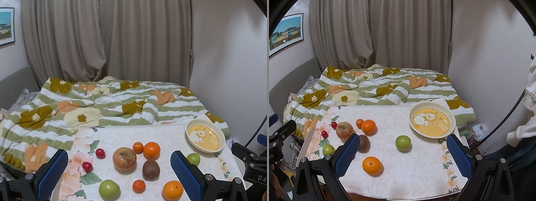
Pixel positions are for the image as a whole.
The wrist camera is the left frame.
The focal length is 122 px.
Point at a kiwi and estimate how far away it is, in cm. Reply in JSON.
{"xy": [151, 169], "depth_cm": 30.7}
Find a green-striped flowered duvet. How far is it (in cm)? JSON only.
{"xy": [101, 107], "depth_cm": 95.0}
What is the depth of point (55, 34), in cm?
102.4
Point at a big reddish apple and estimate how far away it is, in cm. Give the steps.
Position in the image: (124, 158)
Edges: (112, 159), (136, 159)
Span in pixels = 136 - 112 = 24 px
Actual span ≈ 6.8 cm
Distance from the camera = focal length · actual span / span in pixels = 122 · 6.8 / 24 = 34.6 cm
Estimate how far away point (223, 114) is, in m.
0.808
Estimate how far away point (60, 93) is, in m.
1.026
